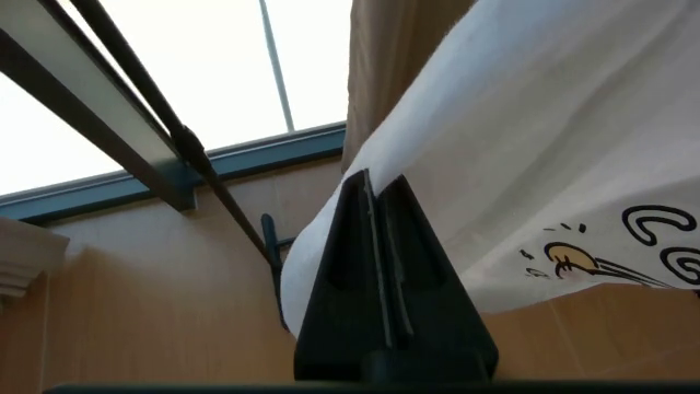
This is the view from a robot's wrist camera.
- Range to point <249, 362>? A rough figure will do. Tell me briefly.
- From the viewpoint of this photo, point <249, 362> is 113 centimeters away.
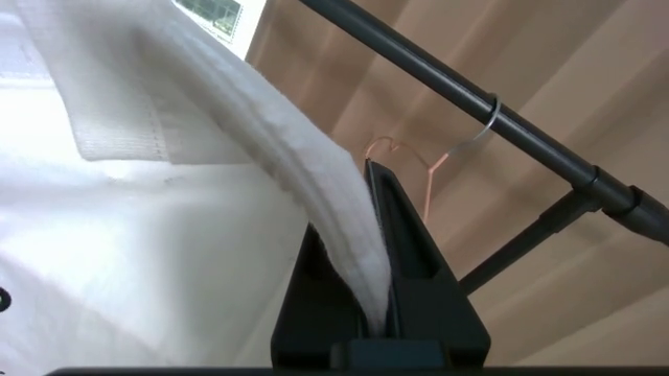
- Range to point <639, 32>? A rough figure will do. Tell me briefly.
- From the viewpoint of this photo, point <639, 32> is 42 centimeters away.
